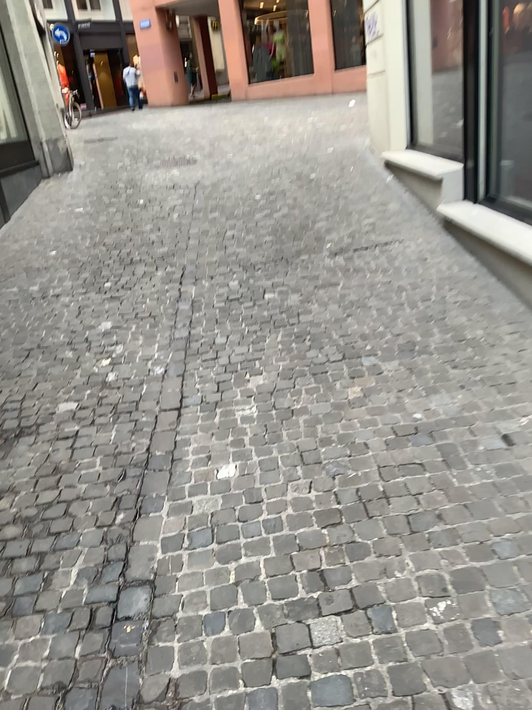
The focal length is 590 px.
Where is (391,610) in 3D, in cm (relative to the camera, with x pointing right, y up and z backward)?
(40, -83, -185)

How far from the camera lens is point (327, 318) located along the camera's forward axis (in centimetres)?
403

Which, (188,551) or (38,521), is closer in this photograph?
(188,551)

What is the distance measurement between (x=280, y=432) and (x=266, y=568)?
0.87 meters

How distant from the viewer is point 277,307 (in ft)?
14.1

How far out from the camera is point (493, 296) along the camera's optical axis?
12.1 feet

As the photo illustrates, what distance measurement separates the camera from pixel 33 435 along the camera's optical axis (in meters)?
3.21

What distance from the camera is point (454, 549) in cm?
205

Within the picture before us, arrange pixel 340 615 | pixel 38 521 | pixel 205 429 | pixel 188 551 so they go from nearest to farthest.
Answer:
pixel 340 615, pixel 188 551, pixel 38 521, pixel 205 429

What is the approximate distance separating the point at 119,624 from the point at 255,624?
47 cm

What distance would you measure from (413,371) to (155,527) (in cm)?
162

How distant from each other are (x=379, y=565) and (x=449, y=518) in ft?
1.10

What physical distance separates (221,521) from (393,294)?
2.37m

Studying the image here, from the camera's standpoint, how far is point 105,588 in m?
2.14

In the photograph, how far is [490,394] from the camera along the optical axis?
287 cm

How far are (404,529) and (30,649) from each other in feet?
4.40

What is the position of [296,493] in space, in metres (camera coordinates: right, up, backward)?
(0.13, -0.61, -2.44)

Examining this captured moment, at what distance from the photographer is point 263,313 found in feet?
13.9

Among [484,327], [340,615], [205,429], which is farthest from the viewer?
[484,327]

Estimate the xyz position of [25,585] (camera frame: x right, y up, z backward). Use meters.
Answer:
(-0.89, -0.88, -2.17)

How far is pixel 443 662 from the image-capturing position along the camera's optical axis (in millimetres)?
1652

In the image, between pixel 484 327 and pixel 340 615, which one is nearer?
pixel 340 615
